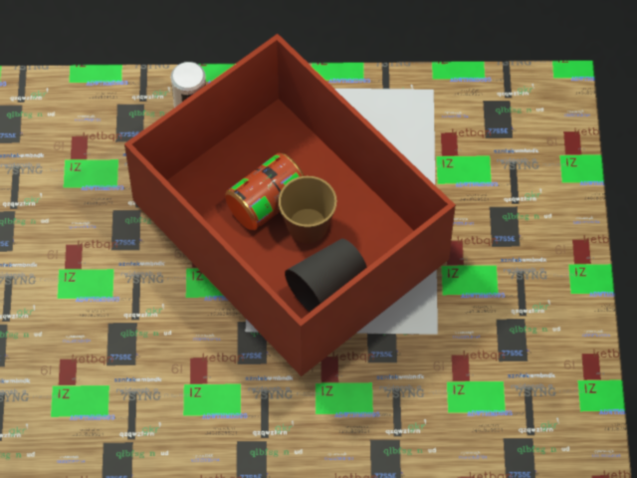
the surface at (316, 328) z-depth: 2.95m.
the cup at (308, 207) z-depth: 3.18m.
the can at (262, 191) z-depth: 3.12m.
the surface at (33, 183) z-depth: 3.21m.
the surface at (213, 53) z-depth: 4.34m.
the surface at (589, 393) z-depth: 3.04m.
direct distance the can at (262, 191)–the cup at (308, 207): 0.10m.
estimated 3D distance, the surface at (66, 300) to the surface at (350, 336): 0.44m.
